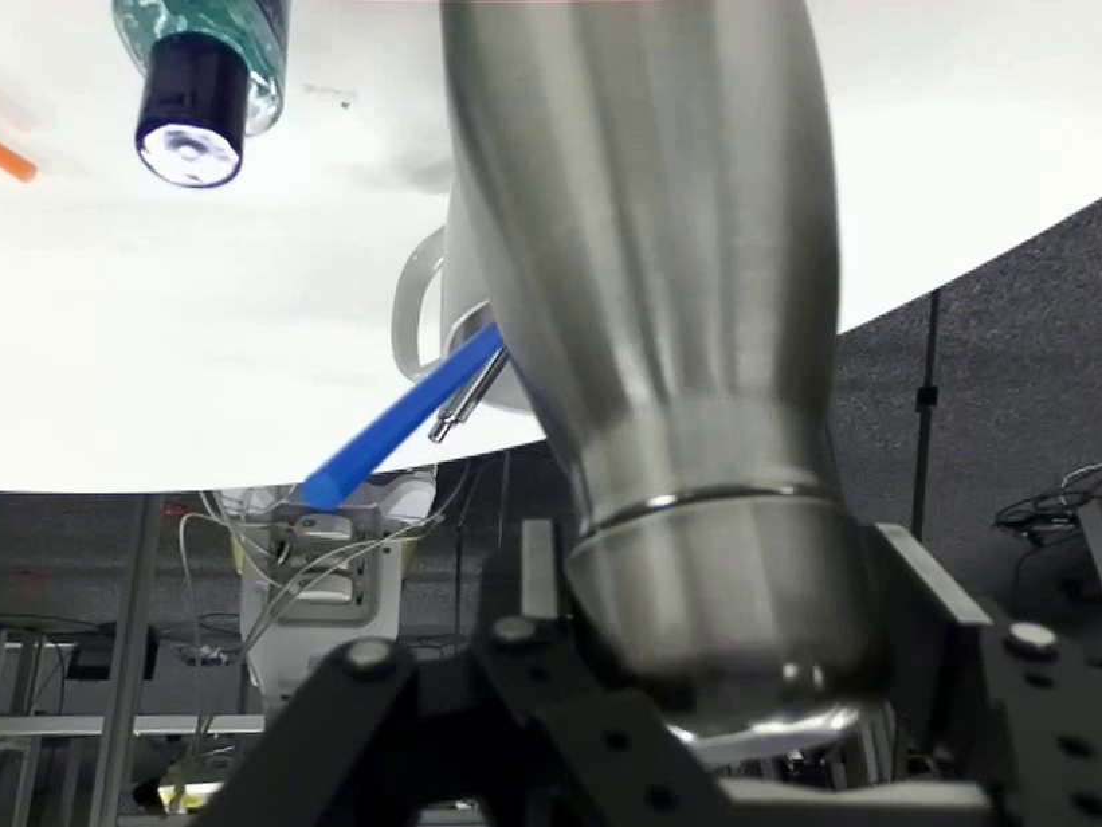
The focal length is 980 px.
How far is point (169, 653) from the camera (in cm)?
461.5
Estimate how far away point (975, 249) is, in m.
0.476
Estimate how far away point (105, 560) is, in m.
4.057
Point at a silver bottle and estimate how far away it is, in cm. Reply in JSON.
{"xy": [665, 334], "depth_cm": 14.5}
